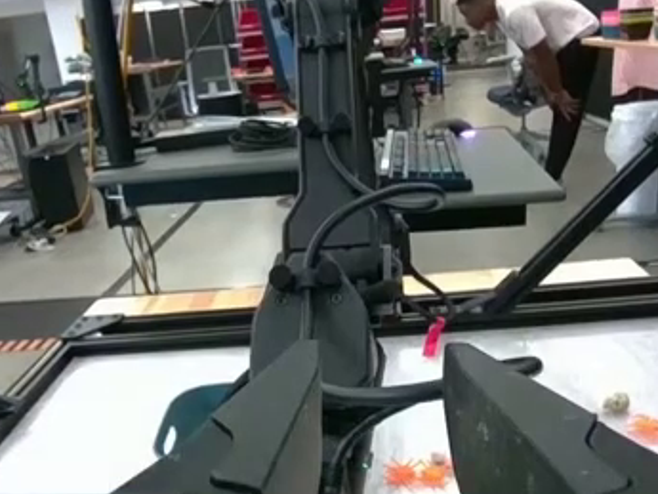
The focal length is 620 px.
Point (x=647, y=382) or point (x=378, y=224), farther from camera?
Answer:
point (x=647, y=382)
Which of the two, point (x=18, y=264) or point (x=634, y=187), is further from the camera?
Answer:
point (x=18, y=264)
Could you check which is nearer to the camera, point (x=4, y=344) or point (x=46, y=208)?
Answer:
point (x=4, y=344)
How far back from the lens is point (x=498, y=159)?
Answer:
121 centimeters
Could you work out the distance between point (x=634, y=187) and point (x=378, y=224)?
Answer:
37 centimeters
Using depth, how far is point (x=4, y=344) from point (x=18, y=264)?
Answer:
115 centimeters
